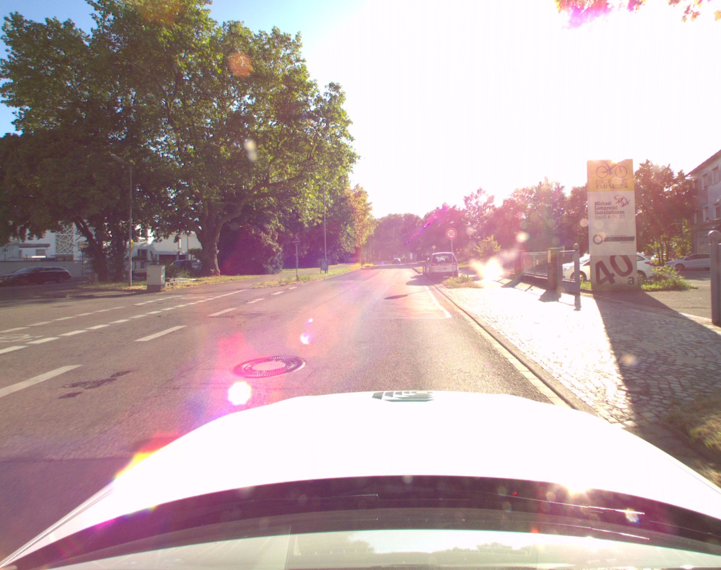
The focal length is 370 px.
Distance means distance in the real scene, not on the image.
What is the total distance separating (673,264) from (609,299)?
22.5 ft

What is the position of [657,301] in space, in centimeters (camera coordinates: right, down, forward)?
(818, 47, 953)

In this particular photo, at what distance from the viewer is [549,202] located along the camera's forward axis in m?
45.5

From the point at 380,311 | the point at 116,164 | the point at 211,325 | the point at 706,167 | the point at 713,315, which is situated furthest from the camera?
the point at 706,167

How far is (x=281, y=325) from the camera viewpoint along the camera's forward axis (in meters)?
8.59

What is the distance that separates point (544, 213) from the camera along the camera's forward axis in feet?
147

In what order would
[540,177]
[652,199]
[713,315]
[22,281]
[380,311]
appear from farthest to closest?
[540,177] > [652,199] > [22,281] > [380,311] > [713,315]

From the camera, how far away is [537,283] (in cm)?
1601

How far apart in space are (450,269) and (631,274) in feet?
33.8

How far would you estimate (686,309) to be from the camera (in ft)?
26.6

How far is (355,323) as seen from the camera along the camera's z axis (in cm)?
832

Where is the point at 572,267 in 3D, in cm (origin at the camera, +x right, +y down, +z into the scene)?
(770, -60, 1278)

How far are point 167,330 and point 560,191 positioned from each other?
49213 millimetres

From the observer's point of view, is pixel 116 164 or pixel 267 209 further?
pixel 267 209

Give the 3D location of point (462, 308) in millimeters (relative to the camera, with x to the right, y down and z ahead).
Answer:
(2890, 636, 10261)

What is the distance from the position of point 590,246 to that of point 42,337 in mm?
16594

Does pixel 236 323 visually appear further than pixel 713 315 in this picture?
Yes

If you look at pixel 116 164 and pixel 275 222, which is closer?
pixel 116 164

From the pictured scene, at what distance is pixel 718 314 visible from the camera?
6.51 metres

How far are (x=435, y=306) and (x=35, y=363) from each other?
326 inches

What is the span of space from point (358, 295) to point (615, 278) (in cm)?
1011

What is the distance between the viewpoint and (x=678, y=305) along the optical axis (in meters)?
8.87

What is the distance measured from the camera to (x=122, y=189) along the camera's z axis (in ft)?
68.8
